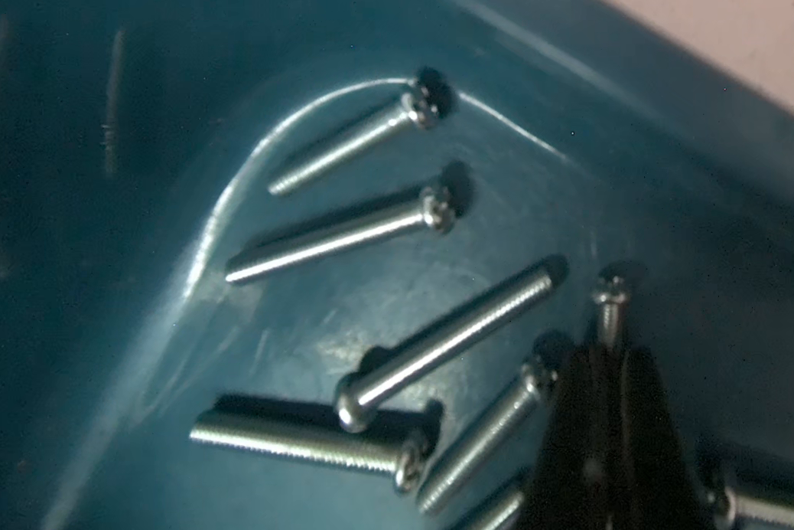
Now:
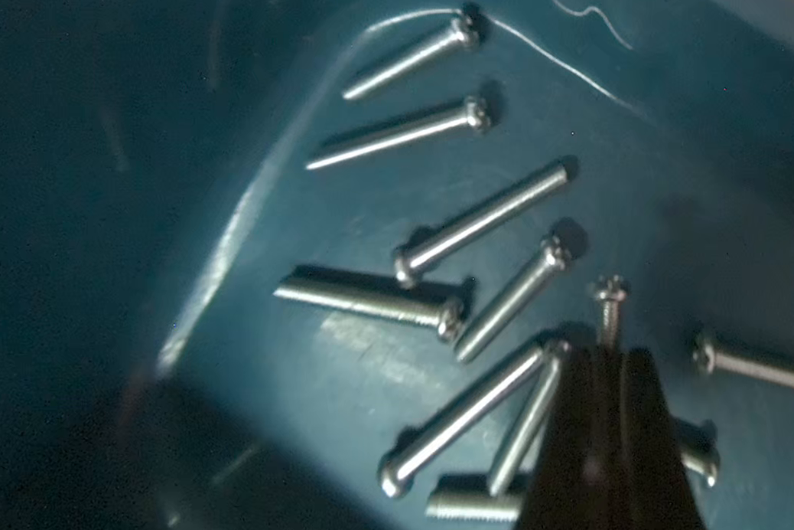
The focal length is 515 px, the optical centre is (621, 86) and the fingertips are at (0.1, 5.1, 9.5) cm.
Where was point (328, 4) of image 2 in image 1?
[246, 78]
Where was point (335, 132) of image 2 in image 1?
[263, 231]
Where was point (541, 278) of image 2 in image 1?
[521, 411]
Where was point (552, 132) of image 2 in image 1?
[533, 224]
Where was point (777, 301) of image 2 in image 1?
out of view
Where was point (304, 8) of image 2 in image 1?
[214, 85]
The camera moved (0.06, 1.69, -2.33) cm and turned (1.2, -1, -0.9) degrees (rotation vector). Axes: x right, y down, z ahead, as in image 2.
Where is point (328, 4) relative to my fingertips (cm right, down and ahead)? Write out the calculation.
Same point in image 1: (246, 78)
Lens distortion: small
Corrected for the turn = (246, 78) rotated by (-1.2, 1, 0.9) degrees = (260, 83)
Parallax in y = 83 - 4 = 79 px
Pixels from centre = 83 - 86 = -3 px
Depth = (focal length · move down - pixels from centre · move ahead) / parallax = (515 · 1.69 - (-3) · (-2.33)) / 79 = (870.35 - 6.99) / 79 = 863.36 / 79 = 10.9 cm
Right of the camera = (x - centre x) · depth / focal length = (328 - 621) · 10.9 / 515 = -6.2 cm
Down from the camera = (y - centre y) · depth / focal length = (4 - 86) · 10.9 / 515 = -1.7 cm
Offset = (right, down, depth) - fingertips = (-6.2, -1.7, 10.9) - (0.1, 5.1, 9.5) = (-6.3, -6.8, 1.4) cm
Between the fingers? no
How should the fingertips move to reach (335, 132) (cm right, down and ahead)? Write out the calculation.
Same point in image 1: (263, 231)
Lens distortion: small
Corrected for the turn = (263, 231) rotated by (-1.2, 1, 0.9) degrees = (272, 235)
Parallax in y = 235 - 132 = 103 px
Pixels from centre = 235 - 86 = 149 px
Depth = (focal length · move down - pixels from centre · move ahead) / parallax = (515 · 1.69 - 149 · (-2.33)) / 103 = (870.35 - (-347.17)) / 103 = 1217.52 / 103 = 11.8 cm
Right of the camera = (x - centre x) · depth / focal length = (335 - 621) · 11.8 / 515 = -6.6 cm
Down from the camera = (y - centre y) · depth / focal length = (132 - 86) · 11.8 / 515 = 1.1 cm
Offset = (right, down, depth) - fingertips = (-6.6, 1.1, 11.8) - (0.1, 5.1, 9.5) = (-6.7, -4.0, 2.3) cm
Between the fingers? no
